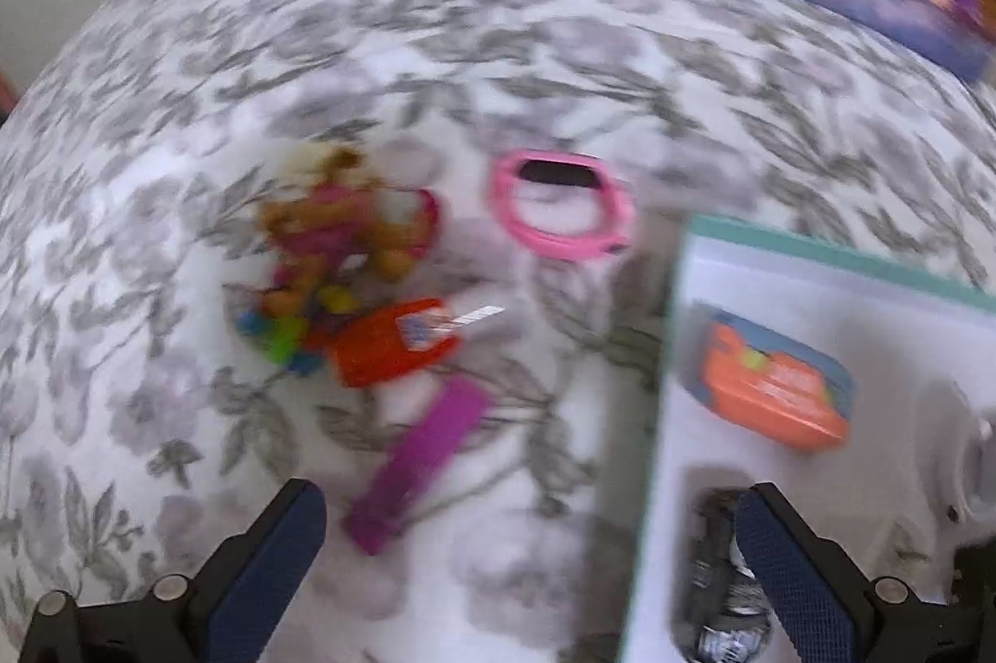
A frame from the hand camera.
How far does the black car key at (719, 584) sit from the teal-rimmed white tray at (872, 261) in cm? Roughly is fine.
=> 16
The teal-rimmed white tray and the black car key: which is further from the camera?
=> teal-rimmed white tray
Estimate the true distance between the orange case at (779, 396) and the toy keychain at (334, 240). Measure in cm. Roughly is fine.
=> 18
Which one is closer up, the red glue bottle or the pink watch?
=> red glue bottle
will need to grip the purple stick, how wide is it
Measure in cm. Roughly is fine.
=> 2
